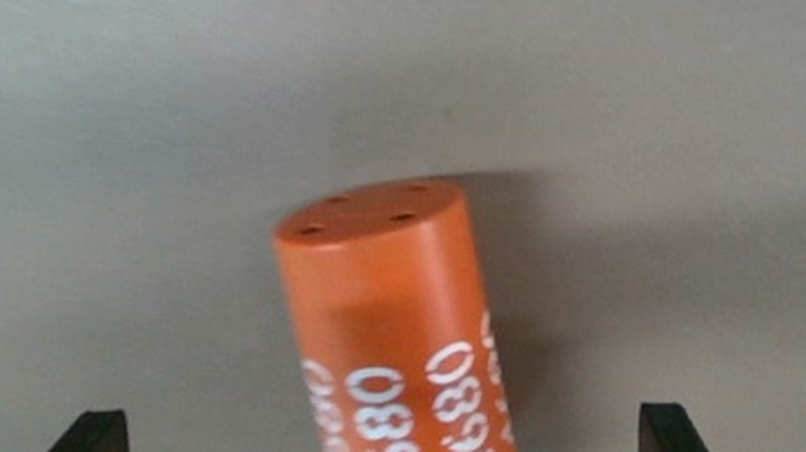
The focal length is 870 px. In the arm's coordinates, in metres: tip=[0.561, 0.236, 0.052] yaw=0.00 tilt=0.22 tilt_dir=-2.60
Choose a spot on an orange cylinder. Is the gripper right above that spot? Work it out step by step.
Orange cylinder: pixel (395, 384)
Spot straight below the gripper: (419, 359)
Gap right in the image: about -0.006 m
Gap up in the image: about -0.006 m
Image right, in the arm's axes = (cos(yaw), sin(yaw)) = (cos(0.00), sin(0.00)) = (1.000, 0.000)
Image up, in the arm's axes = (-sin(yaw), cos(yaw)) = (0.000, 1.000)
Move = gap right * image right + gap up * image up = -0.006 * (1.000, 0.000) + (-0.006) * (0.000, 1.000) = (-0.006, -0.006) m
Goal = tip + move = (0.561, 0.236) + (-0.006, -0.006) = (0.555, 0.230) m
Distance to move = sqrt((-0.006)^2 + (-0.006)^2) = 0.008 m
Lined up (within 0.02 m)? 0.008 < 0.02, so yes
